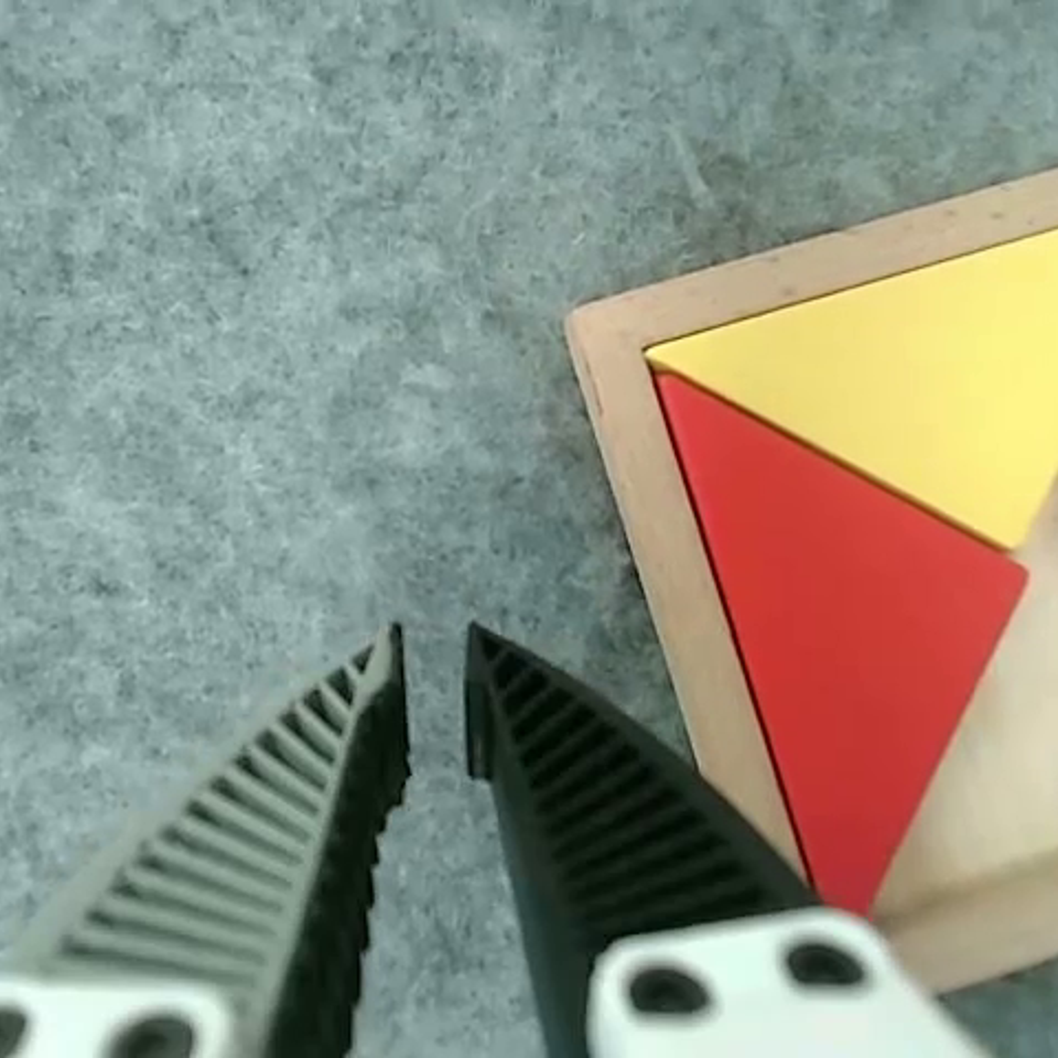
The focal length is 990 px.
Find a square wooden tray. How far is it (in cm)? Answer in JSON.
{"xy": [1003, 882], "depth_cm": 16.2}
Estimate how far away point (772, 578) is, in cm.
16.1
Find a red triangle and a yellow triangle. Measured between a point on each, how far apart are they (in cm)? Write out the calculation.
Red triangle: at (865, 607), depth: about 16.1 cm
Yellow triangle: at (948, 375), depth: about 16.6 cm
Gap across the image: about 4.1 cm
Depth gap = 16.6 - 16.1 = 0.5 cm
Total distance = sqrt(gap across the image^2 + depth gap^2) = sqrt(4.1^2 + 0.5^2) = 4.1 cm
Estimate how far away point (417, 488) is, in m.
0.168
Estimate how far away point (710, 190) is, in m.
0.175
